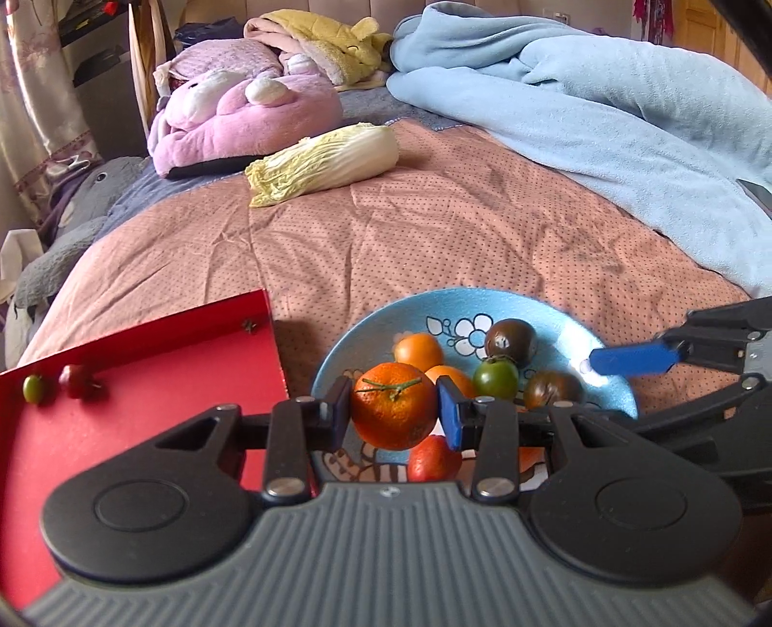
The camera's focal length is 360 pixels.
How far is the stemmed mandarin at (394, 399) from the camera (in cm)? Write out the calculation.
Real span ≈ 3.6 cm
Endpoints: (394, 361), (394, 450)
Span in the image = 450 - 361 = 89 px
Distance from the camera = focal length × real span / span in the image = 360 × 3.6 / 89 = 14.6 cm
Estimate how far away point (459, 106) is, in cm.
56.9
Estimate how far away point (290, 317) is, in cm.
28.9
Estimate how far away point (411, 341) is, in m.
0.236
